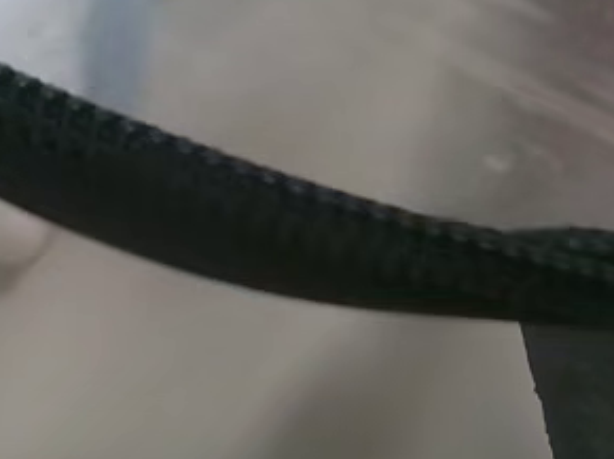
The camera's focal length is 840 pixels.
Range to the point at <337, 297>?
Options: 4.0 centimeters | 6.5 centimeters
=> 6.5 centimeters
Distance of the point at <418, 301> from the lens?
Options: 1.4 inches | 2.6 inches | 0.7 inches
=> 2.6 inches
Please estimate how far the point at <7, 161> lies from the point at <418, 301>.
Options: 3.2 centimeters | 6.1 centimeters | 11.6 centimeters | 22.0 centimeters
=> 3.2 centimeters
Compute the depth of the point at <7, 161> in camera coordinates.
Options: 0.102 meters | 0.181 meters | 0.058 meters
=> 0.058 meters
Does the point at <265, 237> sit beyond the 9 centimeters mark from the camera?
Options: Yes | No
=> No
